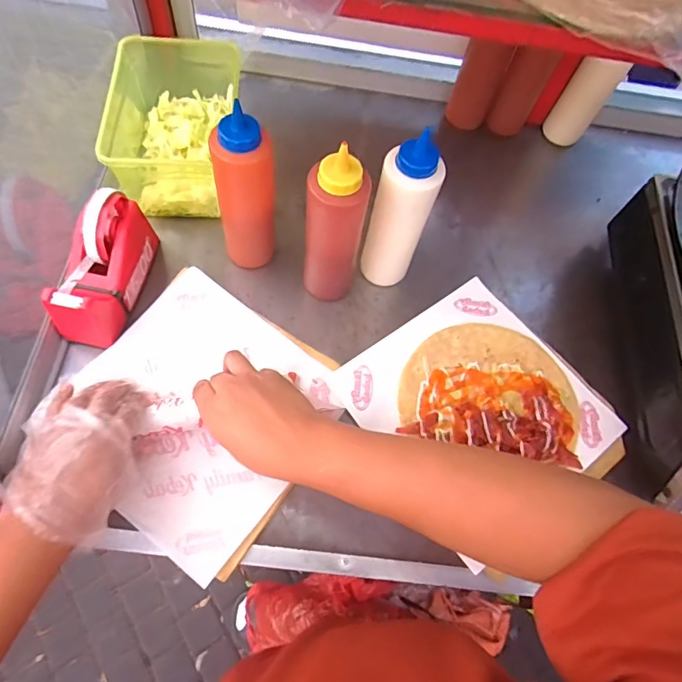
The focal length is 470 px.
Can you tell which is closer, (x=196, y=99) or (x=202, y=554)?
(x=202, y=554)

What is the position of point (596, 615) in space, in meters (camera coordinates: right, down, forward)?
(0.160, 0.172, 0.295)

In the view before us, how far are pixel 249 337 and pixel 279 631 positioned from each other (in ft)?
2.20

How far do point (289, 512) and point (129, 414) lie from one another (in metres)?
0.19

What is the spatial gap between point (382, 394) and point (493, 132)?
0.47 metres

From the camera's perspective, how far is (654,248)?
55.7 centimetres

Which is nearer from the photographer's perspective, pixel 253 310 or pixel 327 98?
pixel 253 310

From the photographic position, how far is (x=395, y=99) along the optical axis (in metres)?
0.76

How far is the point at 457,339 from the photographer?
1.888ft

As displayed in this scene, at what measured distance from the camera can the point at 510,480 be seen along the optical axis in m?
0.35

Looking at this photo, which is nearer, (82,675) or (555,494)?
(555,494)

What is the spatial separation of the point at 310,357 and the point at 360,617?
567mm

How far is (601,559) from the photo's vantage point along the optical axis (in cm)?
31.0

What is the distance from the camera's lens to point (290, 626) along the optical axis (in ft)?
2.91

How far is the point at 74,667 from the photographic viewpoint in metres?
1.26

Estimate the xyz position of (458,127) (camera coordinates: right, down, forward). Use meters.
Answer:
(0.179, -0.328, 0.746)

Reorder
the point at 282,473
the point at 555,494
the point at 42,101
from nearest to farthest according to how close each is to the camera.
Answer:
the point at 555,494 < the point at 282,473 < the point at 42,101

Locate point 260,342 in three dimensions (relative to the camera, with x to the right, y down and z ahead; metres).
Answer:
(-0.094, 0.002, 0.549)

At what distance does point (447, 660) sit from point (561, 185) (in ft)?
2.15

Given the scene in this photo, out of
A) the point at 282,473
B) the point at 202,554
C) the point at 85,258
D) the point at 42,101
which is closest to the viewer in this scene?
the point at 282,473

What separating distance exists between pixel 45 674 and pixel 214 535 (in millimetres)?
1255

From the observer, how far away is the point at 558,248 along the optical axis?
26.90 inches

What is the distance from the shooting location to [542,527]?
0.34 metres
